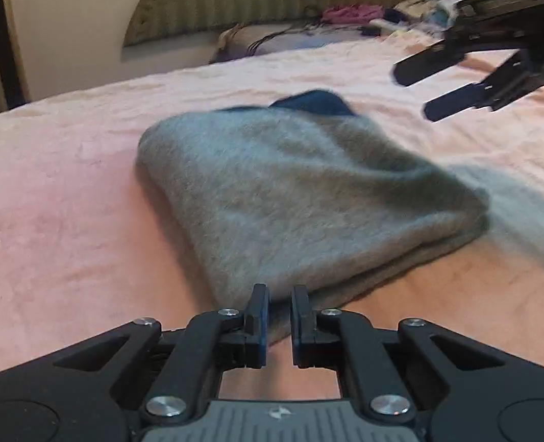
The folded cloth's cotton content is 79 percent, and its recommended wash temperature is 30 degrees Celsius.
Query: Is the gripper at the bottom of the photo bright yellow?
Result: No, the gripper at the bottom of the photo is black.
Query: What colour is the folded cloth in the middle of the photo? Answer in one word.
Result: Grey
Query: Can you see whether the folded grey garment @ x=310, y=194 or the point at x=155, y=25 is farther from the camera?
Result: The point at x=155, y=25
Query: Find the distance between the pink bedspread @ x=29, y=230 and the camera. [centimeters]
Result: About 28.5 centimeters
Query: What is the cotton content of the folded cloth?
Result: The folded cloth's cotton content is 79 percent.
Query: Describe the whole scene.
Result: A folded piece of cloth lies on a bed-like surface covered with a pale sheet. A gripper reaches in from the bottom edge, and part of another gripper shows at the upper right. More fabric items are blurred in the background.
